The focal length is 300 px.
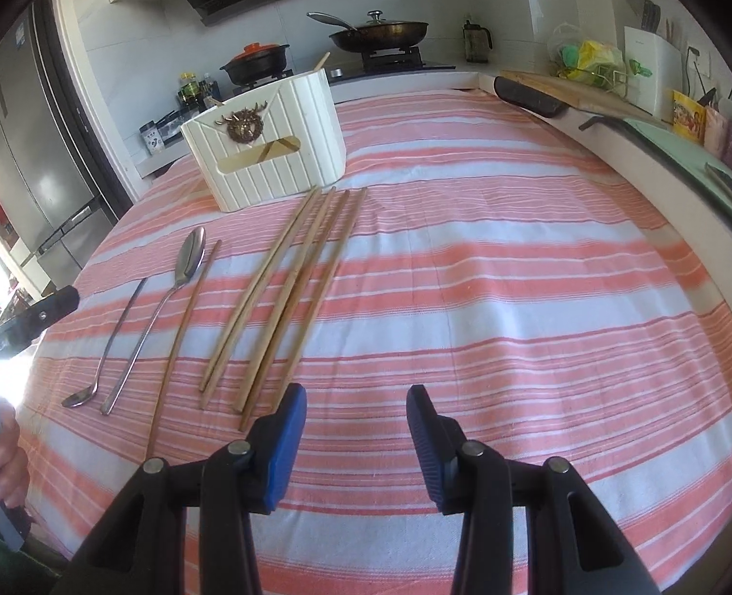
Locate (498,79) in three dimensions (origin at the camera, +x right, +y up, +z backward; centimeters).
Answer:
(28.8, 47.0, -46.1)

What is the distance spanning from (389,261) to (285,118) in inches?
7.10

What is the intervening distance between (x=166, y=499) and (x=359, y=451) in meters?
0.091

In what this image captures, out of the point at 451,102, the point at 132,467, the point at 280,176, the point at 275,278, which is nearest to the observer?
the point at 132,467

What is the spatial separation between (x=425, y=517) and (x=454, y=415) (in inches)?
1.98

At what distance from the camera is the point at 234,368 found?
0.169m

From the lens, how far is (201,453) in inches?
5.16

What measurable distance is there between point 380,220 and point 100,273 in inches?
17.15

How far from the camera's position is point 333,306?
0.620ft

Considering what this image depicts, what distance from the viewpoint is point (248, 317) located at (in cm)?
19.5

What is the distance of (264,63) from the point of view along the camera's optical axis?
706 mm

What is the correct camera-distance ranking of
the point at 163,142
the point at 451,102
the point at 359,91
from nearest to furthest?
the point at 451,102 → the point at 359,91 → the point at 163,142

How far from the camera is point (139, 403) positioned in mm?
159

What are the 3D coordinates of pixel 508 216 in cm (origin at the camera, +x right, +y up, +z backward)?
(11.7, 6.7, -21.8)

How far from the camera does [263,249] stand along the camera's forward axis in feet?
0.820

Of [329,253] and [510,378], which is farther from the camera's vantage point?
[329,253]

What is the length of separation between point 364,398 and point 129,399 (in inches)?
7.15

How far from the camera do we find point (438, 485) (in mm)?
67

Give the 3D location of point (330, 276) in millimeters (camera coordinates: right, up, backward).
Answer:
(-24, 14, -205)

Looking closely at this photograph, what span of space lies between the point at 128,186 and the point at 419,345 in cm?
99.3

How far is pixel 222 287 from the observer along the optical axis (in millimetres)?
225

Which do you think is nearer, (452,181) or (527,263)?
(527,263)

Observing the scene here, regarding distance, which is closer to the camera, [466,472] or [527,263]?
[466,472]
